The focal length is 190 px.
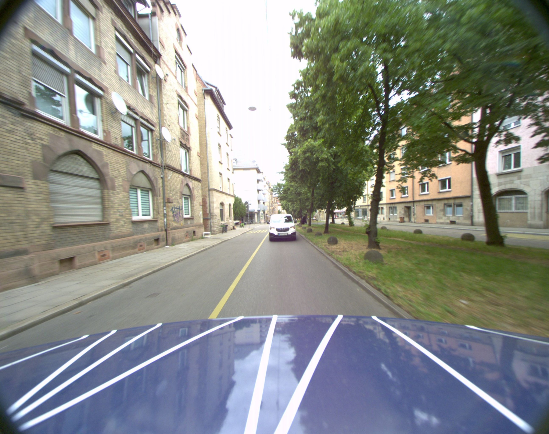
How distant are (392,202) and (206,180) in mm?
28915

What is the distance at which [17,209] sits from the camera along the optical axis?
4.84 m

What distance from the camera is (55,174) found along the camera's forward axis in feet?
19.8

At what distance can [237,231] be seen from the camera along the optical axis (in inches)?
960

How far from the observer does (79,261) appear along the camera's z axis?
6.46 m

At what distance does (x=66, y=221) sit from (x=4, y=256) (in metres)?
2.00

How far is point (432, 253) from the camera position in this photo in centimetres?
703

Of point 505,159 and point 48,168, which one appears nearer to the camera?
point 48,168

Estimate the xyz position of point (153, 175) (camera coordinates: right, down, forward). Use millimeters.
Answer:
(-6714, -2388, 10598)

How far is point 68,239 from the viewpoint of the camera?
621 centimetres

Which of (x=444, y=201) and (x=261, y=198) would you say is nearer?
(x=444, y=201)

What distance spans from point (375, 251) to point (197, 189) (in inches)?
546

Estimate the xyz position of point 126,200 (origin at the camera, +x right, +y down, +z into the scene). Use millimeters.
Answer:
(-6680, -845, 8621)

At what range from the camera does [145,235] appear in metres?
9.83

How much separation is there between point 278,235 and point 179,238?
253 inches

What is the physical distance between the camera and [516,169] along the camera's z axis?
1754 cm

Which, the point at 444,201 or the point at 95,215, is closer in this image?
the point at 95,215

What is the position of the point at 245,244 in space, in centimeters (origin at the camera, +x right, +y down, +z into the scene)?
(-200, 167, 1267)

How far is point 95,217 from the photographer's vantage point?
7.36 m

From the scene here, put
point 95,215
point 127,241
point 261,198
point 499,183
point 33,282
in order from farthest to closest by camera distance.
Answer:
point 261,198 > point 499,183 > point 127,241 > point 95,215 > point 33,282

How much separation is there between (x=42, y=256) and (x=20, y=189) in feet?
6.19

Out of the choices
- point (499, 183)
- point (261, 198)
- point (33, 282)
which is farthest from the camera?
point (261, 198)

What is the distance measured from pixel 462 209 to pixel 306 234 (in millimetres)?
16986
